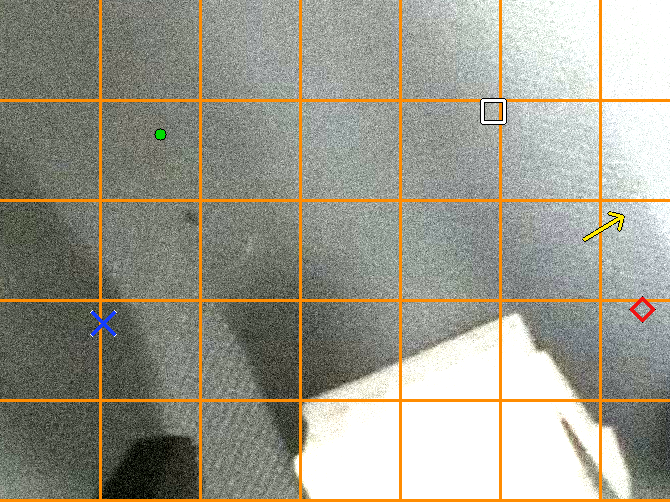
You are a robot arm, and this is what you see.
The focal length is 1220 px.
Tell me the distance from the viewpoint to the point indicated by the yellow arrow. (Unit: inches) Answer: The point indicated by the yellow arrow sits about 4.5 inches away.
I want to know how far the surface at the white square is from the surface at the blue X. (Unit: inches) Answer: Close to 1.7 inches.
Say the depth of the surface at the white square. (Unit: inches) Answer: The surface at the white square sits about 4.4 inches away.
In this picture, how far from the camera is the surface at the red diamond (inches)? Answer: Estimated at 4.6 inches.
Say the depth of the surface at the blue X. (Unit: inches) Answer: 4.7 inches, roughly.
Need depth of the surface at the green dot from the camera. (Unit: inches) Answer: Looks like 4.5 inches.
